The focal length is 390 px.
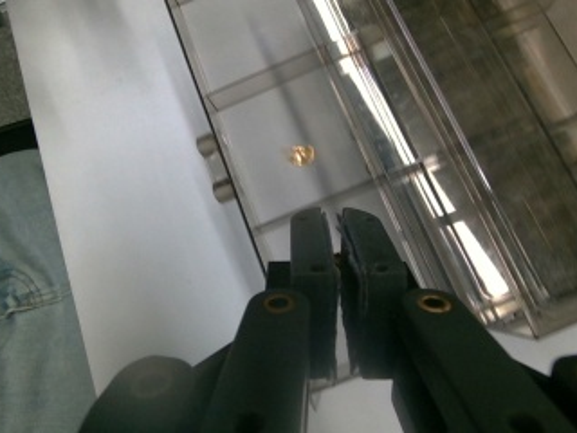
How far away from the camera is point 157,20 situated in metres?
0.302

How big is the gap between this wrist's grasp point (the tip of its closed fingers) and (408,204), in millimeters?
153

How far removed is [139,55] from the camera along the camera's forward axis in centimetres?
29.7

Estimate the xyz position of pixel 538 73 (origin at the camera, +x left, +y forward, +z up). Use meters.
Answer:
(-0.167, 0.257, 0.096)

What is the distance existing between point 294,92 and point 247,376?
250 millimetres

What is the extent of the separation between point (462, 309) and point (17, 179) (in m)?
0.420

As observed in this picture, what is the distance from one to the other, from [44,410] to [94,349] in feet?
0.375

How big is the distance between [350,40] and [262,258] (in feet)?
0.551

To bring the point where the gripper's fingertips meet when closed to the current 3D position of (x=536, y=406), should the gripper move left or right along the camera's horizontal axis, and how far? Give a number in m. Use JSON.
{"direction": "right", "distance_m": 0.020}

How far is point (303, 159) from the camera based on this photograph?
26.8 centimetres

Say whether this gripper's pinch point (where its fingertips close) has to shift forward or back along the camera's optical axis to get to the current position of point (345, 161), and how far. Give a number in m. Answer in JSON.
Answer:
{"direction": "forward", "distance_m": 0.154}

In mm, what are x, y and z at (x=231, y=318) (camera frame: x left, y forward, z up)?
(36, 252, -65)

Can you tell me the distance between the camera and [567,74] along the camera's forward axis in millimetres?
254

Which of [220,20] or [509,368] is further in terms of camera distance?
[220,20]

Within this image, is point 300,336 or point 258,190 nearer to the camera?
point 300,336

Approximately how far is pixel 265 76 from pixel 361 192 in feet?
0.359

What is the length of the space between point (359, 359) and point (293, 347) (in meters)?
0.027

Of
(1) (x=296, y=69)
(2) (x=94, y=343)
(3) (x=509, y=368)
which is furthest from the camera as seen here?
(1) (x=296, y=69)

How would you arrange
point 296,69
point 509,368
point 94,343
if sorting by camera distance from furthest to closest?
point 296,69 → point 94,343 → point 509,368

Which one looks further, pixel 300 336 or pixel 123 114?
pixel 123 114

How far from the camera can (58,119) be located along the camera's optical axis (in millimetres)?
292

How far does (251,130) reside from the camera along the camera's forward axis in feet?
0.907

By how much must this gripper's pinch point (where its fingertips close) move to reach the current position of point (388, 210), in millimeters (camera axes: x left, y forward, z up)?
(-55, 144, 11)

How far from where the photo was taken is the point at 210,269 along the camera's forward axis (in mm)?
260

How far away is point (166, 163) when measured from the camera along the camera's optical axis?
278 millimetres

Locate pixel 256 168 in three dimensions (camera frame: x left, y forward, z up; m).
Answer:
(0.022, 0.271, 0.033)

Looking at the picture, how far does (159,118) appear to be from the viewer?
0.935ft
